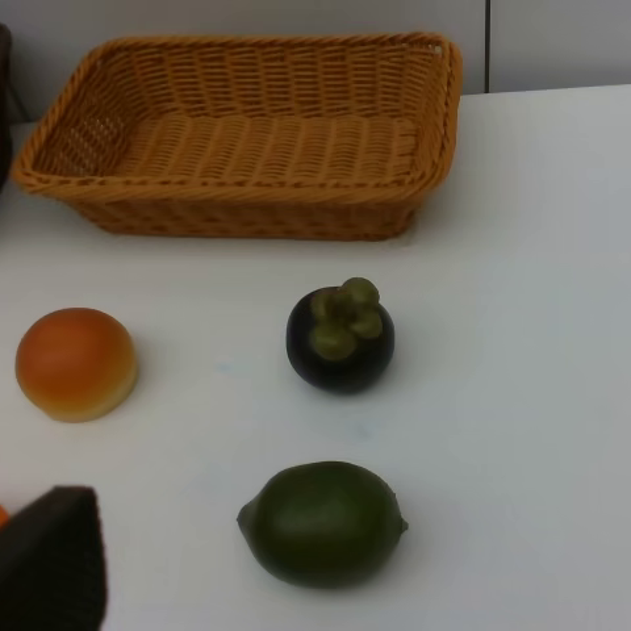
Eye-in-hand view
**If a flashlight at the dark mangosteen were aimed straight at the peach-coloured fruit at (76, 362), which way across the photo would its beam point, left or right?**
left

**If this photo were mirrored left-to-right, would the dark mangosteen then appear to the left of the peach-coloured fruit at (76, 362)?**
yes

